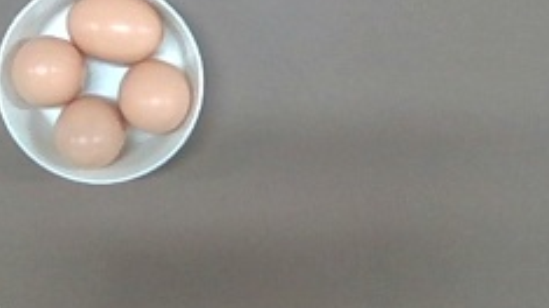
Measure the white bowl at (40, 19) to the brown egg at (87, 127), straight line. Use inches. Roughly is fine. 3 in
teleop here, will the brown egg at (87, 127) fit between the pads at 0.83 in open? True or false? false
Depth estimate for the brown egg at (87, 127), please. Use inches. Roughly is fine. 20 in
